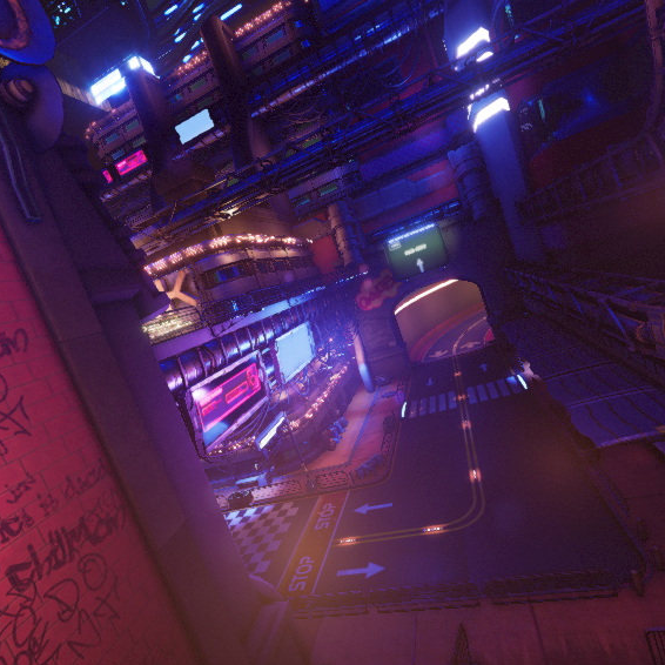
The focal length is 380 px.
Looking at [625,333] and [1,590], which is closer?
[1,590]

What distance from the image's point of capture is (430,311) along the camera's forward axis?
7364 cm

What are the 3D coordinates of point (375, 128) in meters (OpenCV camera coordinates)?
(2.82, -13.33, 24.40)

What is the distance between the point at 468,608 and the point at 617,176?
75.2 ft

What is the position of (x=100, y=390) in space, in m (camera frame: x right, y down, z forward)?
(-6.30, 1.57, 10.31)

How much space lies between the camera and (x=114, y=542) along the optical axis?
9.79 meters

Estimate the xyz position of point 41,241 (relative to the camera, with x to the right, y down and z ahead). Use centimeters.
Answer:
(-769, -242, 1002)

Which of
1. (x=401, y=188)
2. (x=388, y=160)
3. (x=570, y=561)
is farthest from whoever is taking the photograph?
(x=388, y=160)

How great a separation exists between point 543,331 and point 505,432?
9.35 m

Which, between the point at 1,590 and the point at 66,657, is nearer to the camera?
the point at 1,590

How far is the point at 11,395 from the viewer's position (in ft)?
28.3

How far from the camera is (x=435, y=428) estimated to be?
35.3 meters

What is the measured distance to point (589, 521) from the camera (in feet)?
63.2

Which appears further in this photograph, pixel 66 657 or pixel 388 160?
pixel 388 160

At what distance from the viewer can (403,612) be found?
17.9 meters

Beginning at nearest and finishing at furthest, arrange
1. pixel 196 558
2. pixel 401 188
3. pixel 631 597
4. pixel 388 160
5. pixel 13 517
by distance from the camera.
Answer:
pixel 13 517
pixel 196 558
pixel 631 597
pixel 401 188
pixel 388 160

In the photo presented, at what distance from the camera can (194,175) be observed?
3461 cm

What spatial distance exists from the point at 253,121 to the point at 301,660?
63.0 meters

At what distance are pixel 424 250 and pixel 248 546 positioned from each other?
126ft

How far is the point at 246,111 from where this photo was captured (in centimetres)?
5447

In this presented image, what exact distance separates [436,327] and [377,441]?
136 ft

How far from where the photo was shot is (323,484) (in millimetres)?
31451

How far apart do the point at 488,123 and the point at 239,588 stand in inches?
1946
